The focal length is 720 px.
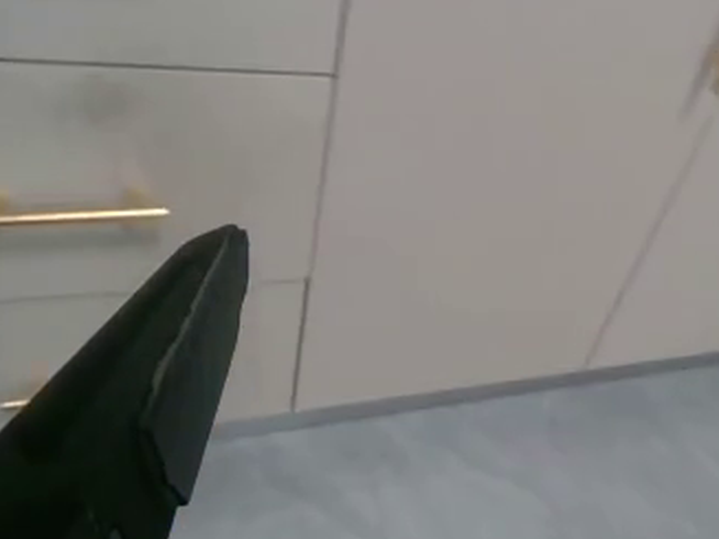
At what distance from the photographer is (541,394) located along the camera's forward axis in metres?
1.11

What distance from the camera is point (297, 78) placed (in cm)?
63.9

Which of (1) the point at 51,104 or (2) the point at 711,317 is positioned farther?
(2) the point at 711,317

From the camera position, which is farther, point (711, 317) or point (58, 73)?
point (711, 317)

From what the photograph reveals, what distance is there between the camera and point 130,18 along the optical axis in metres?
0.57

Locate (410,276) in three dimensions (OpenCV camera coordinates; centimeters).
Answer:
(6.1, 0.9, 85.8)

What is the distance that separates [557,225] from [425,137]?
23.7 cm

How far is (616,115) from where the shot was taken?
75.0 centimetres

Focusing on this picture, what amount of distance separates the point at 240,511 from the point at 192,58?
1.870 ft

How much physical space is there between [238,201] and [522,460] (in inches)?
22.60

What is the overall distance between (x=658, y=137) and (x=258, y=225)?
46.0cm

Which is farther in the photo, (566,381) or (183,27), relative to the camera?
(566,381)

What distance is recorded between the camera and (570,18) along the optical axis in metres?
0.65

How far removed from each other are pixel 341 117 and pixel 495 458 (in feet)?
1.88

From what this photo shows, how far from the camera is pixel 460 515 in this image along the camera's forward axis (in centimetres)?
94.6

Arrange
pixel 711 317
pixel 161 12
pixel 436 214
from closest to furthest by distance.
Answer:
pixel 161 12, pixel 436 214, pixel 711 317

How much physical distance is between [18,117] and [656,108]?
2.017 ft

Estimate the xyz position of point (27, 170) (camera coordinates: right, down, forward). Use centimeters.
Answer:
(-27.1, -8.2, 63.7)

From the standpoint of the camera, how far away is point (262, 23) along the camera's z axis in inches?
23.50

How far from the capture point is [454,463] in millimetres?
1003

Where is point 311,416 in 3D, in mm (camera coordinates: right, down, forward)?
(-65, 206, 1019)

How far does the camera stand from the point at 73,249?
0.71 meters

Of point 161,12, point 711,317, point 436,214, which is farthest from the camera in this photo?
point 711,317
